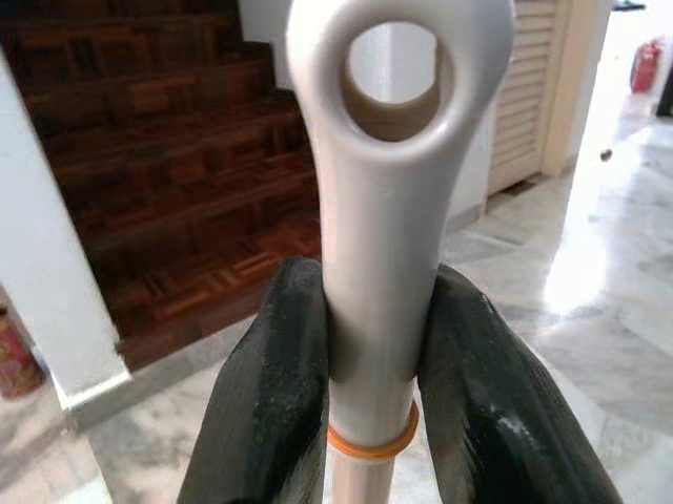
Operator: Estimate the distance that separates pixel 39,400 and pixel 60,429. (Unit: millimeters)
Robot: That's roughly 138 millimeters.
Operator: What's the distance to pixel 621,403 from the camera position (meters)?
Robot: Its depth is about 0.943 meters.
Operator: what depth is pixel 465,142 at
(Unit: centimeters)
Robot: Around 6.1 centimeters.
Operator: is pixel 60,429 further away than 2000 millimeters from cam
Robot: No
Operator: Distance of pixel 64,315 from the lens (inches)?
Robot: Roughly 33.5 inches from the viewpoint.
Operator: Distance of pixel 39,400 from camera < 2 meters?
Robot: Yes
